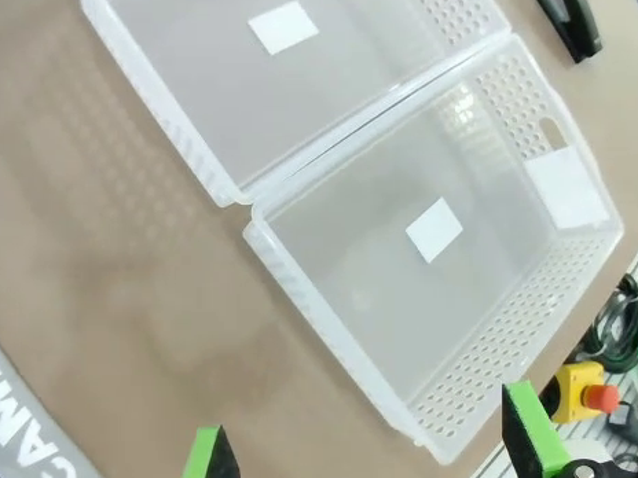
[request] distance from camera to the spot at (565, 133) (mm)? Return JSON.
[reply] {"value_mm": 401}
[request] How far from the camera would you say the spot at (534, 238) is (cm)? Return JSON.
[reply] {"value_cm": 46}
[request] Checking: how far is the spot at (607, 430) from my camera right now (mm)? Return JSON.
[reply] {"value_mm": 657}
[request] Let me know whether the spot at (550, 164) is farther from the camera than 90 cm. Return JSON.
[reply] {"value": false}
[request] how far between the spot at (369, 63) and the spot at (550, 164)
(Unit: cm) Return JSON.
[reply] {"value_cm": 19}
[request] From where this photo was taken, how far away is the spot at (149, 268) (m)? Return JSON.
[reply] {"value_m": 0.32}
